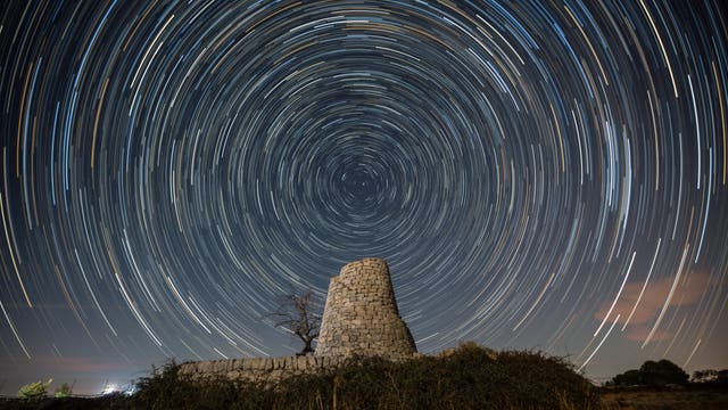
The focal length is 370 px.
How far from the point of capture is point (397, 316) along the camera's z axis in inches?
696

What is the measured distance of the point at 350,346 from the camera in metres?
15.8

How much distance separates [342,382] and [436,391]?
2.62m

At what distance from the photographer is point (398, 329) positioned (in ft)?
55.6

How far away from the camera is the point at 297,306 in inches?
1003

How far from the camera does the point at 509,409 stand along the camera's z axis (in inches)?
381

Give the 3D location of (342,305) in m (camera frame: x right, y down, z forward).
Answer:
(-1.01, 4.81, 17.69)

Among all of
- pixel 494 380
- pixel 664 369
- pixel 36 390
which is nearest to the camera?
pixel 494 380

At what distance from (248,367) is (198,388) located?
5.57 feet

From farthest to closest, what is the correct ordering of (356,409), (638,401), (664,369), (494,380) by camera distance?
(664,369), (638,401), (494,380), (356,409)

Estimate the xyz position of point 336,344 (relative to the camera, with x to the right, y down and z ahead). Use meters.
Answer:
(-1.21, 6.06, 16.09)

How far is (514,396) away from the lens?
10094mm

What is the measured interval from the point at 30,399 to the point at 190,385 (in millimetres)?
8413

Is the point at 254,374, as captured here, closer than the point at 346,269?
Yes

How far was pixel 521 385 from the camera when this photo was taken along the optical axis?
35.2ft

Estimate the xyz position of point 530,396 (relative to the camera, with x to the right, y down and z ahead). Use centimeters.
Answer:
(462, 531, 1024)

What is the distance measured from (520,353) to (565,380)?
2.06 meters

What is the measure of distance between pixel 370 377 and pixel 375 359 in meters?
1.54

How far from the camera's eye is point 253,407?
32.0ft

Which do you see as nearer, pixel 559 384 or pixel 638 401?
pixel 559 384

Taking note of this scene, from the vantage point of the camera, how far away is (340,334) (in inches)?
649

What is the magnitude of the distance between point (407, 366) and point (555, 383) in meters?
4.68

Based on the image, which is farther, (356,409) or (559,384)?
(559,384)
